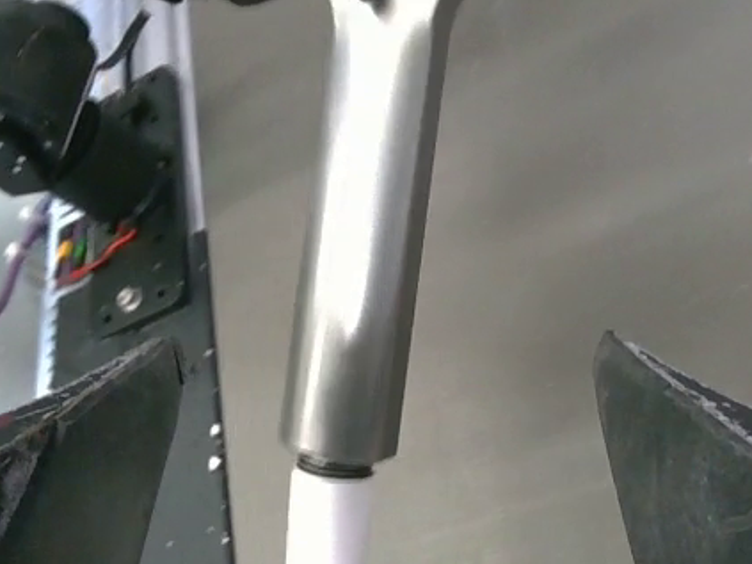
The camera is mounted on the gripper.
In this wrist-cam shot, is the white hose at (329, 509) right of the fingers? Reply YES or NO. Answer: NO
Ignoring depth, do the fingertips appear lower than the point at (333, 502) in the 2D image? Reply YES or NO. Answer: NO
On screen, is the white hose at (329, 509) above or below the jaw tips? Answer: below
